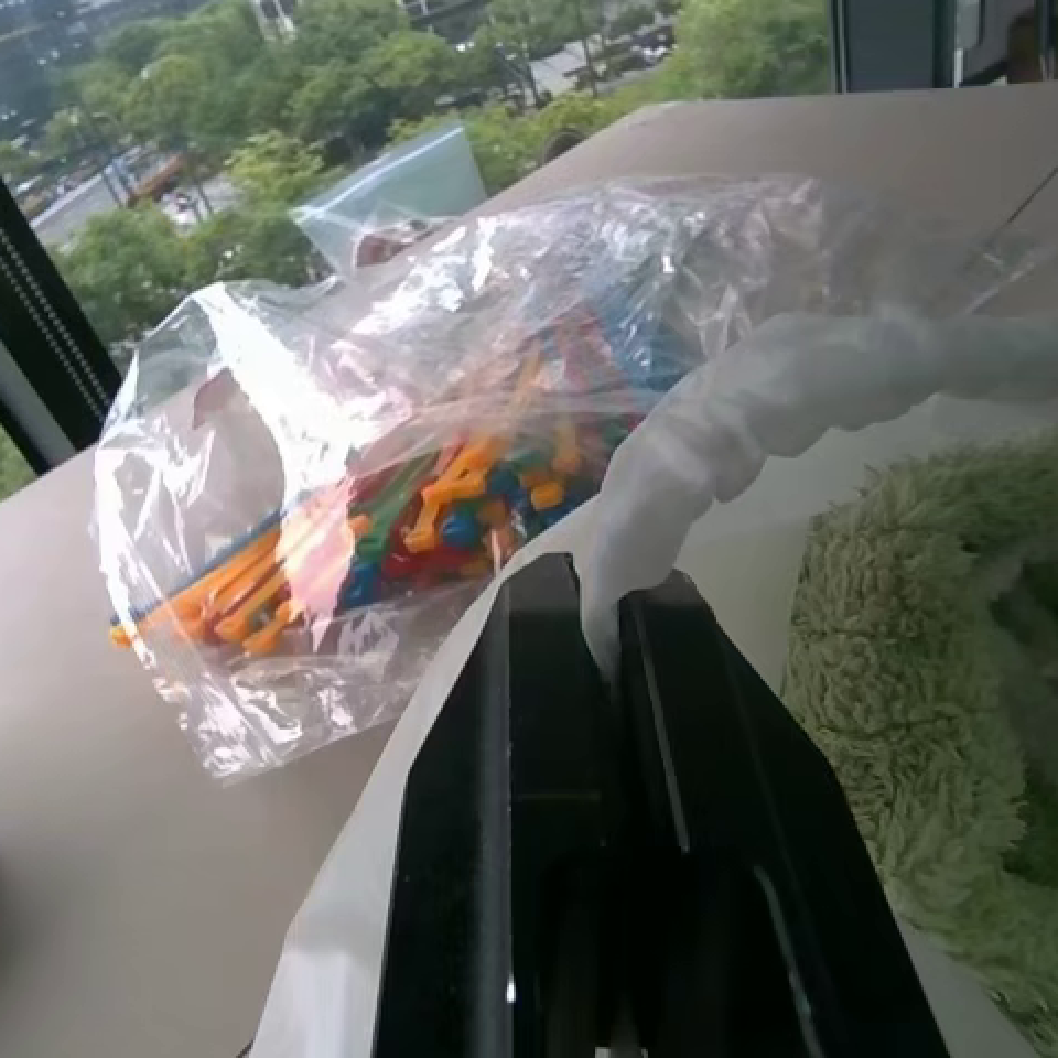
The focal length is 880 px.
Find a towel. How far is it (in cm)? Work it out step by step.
Position in the image: (990, 664)
Edges: (995, 446), (995, 1001)
Size in the image = 1001 − 446 = 555 px
Actual size ≈ 6.2 cm
Distance = focal length × actual size ÷ size in the image = 880 × 6.2 ÷ 555 = 9.8 cm
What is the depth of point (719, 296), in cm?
37.2
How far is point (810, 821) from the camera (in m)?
0.061
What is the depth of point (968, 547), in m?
0.104
